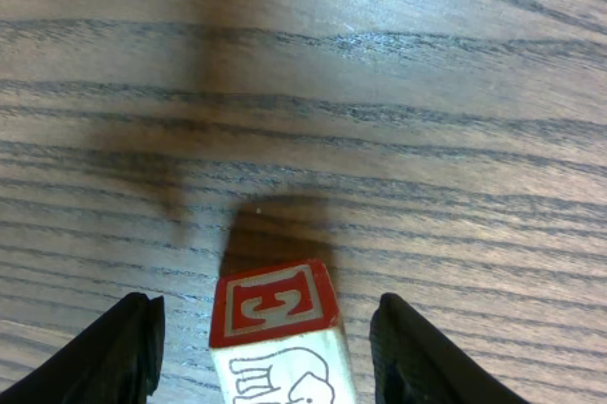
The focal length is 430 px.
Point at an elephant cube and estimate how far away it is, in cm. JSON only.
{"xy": [280, 351], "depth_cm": 9.1}
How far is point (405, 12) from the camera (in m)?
0.10
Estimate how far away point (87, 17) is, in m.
0.10
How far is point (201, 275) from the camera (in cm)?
12.1
